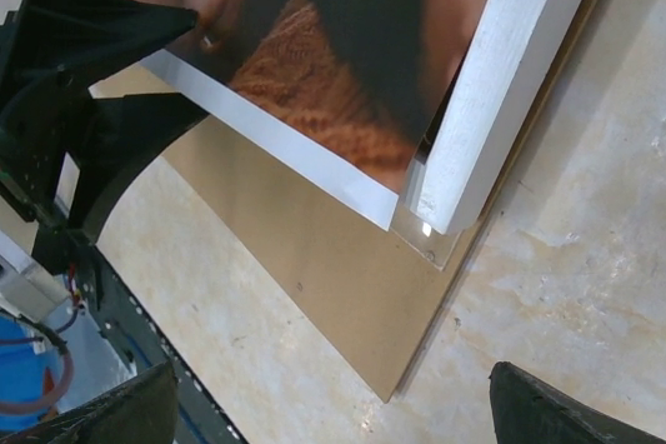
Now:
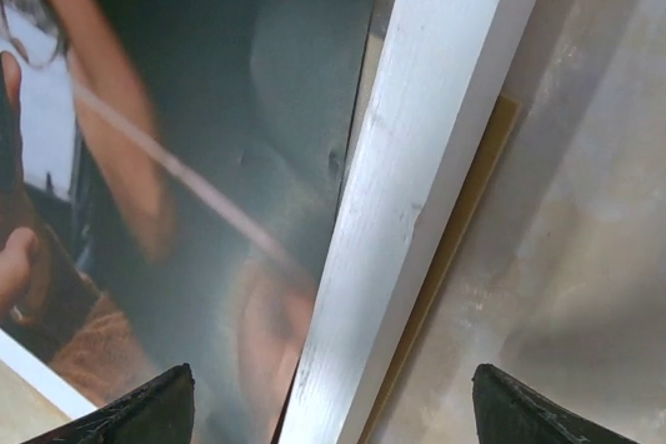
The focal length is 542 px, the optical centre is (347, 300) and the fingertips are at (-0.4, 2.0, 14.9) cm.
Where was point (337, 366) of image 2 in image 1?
out of view
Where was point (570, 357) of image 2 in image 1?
out of view
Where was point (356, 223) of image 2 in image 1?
out of view
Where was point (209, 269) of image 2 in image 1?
out of view
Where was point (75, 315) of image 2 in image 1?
[263, 24]
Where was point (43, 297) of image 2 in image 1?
[235, 16]
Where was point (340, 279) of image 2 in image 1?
out of view
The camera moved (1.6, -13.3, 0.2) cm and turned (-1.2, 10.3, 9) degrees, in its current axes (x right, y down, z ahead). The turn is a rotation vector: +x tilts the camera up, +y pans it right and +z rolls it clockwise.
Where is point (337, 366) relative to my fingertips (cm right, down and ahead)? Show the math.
Same point in image 1: out of view, so can't triangulate
Depth by eye ≈ 15.3 cm
Right of the camera = (x - centre x) · depth / focal length = (337 - 347) · 15.3 / 542 = -0.3 cm
Down from the camera = (y - centre y) · depth / focal length = (366 - 300) · 15.3 / 542 = 1.9 cm
Offset = (right, down, depth) - fingertips = (-0.3, 1.9, 15.3) - (-0.4, 2.0, 14.9) = (0.1, -0.1, 0.4) cm
Is that point where the fingertips would close? yes
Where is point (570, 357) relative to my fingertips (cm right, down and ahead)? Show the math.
Same point in image 1: out of view, so can't triangulate
Depth by eye ≈ 14.1 cm
Right of the camera = (x - centre x) · depth / focal length = (570 - 347) · 14.1 / 542 = 5.8 cm
Down from the camera = (y - centre y) · depth / focal length = (357 - 300) · 14.1 / 542 = 1.5 cm
Offset = (right, down, depth) - fingertips = (5.8, 1.5, 14.1) - (-0.4, 2.0, 14.9) = (6.2, -0.5, -0.8) cm
Is that point where the fingertips would close? no
